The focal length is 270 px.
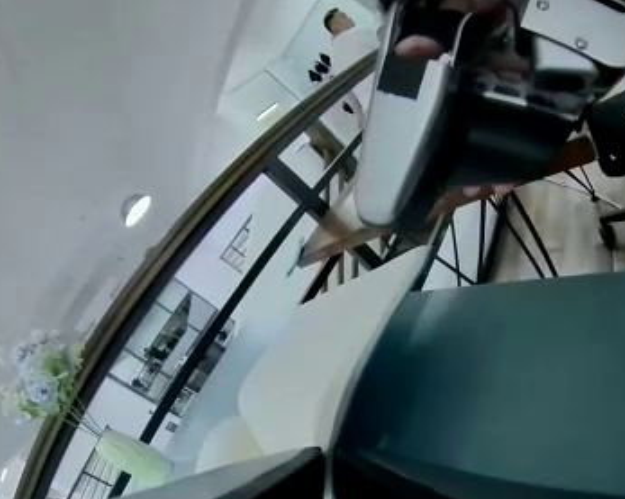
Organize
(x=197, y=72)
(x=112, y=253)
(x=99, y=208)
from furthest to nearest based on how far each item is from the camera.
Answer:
(x=112, y=253) → (x=99, y=208) → (x=197, y=72)

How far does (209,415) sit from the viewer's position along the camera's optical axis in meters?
0.35

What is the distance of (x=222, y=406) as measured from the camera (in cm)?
34.4

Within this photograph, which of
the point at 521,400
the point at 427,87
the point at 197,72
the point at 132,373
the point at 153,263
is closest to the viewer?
the point at 521,400

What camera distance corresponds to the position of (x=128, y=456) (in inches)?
11.72

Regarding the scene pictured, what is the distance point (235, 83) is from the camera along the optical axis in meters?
3.30

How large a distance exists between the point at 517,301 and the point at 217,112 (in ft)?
12.32

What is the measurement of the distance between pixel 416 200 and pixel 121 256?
17.464ft

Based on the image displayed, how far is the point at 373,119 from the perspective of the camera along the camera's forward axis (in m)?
0.12

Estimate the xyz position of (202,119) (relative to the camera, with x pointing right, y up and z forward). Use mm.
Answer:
(-1375, 1677, 3339)

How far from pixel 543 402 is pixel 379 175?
0.411ft

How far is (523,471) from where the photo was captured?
0.06 meters

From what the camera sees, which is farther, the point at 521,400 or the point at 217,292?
the point at 217,292

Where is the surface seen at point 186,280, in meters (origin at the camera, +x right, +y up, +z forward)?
(-2.737, -0.587, 5.661)

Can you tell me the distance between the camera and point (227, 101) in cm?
330.7

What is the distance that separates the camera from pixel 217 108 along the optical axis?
3197mm

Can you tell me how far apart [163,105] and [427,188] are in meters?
3.71

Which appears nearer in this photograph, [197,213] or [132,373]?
[197,213]

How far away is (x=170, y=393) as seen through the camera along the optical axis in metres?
0.56

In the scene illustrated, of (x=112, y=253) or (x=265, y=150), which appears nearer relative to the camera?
(x=265, y=150)

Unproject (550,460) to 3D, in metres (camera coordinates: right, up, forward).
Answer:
(0.085, -0.070, 0.057)

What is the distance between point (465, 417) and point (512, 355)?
0.124 feet

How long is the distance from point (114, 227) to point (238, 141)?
7.430ft
